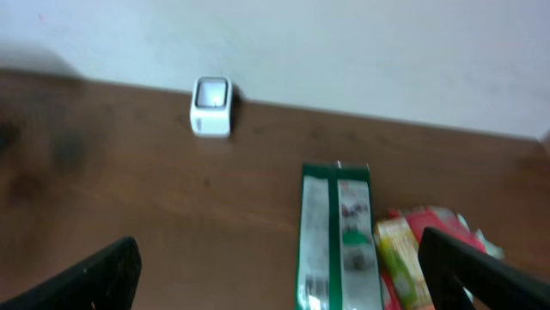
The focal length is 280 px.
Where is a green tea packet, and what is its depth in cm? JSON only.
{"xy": [337, 276], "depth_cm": 44.7}
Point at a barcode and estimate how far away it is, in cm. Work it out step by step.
Location: (315, 283)
Edge pixels: (306, 292), (327, 292)
Apparent span = 327 − 306 = 21 px
True span ≈ 3.4 cm
Depth = focal length × true span / apparent span = 280 × 3.4 / 21 = 45.3 cm
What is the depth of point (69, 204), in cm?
53.4
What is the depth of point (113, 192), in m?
0.554
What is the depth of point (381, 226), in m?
0.489
